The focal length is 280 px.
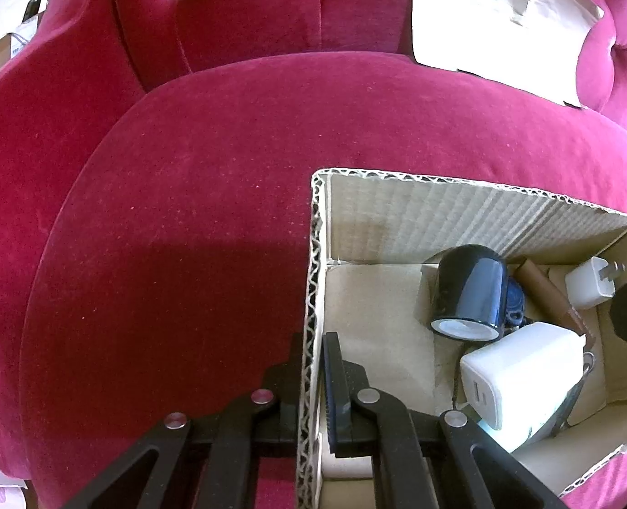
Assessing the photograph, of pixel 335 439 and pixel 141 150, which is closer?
pixel 335 439

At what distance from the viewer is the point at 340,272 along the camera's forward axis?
14.5 centimetres

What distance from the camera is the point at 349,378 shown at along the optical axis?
0.085m

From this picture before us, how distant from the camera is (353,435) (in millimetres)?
63

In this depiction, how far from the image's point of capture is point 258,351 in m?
0.140

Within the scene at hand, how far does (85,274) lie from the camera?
0.551 ft

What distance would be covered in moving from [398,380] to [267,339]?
0.231ft

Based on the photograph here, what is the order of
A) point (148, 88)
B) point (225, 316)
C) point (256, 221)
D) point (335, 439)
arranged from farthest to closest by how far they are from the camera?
point (148, 88) > point (256, 221) > point (225, 316) > point (335, 439)

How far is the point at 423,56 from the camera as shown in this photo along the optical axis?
9.34 inches

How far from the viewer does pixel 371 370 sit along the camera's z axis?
12.3 centimetres

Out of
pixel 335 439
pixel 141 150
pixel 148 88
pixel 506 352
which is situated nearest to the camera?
pixel 335 439

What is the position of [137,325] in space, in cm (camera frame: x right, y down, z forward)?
(-11.3, 4.5, 15.0)

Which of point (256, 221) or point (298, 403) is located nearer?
point (298, 403)

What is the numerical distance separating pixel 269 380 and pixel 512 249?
0.137 m

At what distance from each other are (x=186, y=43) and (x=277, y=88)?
17.8 cm

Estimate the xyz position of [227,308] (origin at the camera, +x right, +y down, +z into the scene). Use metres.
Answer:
(-0.049, 0.031, 0.152)

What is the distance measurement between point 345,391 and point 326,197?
2.71 inches

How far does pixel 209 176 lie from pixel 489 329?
0.205m

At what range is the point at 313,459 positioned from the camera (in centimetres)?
6.4

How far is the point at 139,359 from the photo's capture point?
0.140 meters

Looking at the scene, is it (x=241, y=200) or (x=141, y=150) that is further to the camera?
(x=141, y=150)

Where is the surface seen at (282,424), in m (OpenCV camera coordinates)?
(-0.009, 0.048, 0.068)

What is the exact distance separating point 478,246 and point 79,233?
0.970ft
